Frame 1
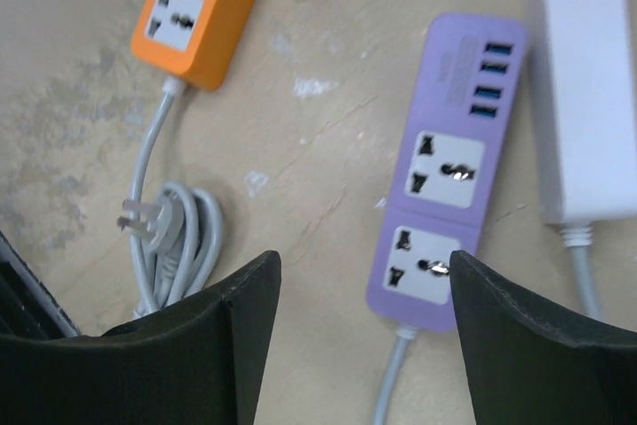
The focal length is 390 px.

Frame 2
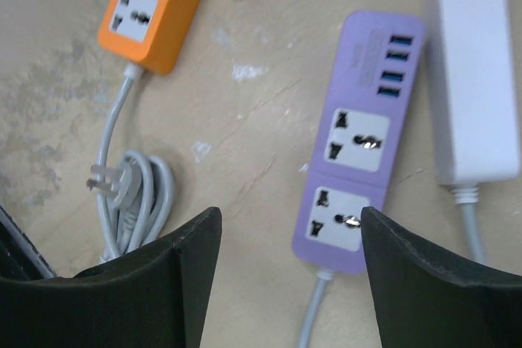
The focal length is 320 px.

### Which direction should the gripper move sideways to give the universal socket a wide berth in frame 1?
Left

